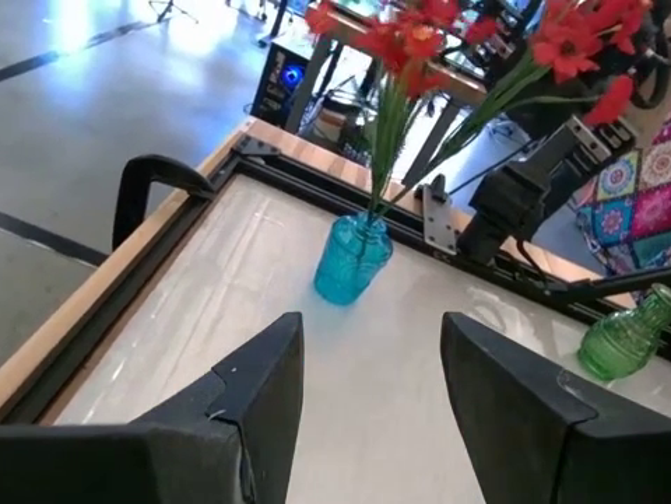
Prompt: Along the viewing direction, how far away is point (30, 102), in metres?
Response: Roughly 2.005 metres

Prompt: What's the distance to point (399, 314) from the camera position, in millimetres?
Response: Roughly 531 millimetres

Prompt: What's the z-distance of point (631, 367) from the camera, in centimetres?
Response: Roughly 55.9 centimetres

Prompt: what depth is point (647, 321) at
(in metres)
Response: Roughly 0.539 metres

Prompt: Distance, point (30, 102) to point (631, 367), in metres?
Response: Roughly 2.401 metres

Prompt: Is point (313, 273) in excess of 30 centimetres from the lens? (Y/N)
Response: Y

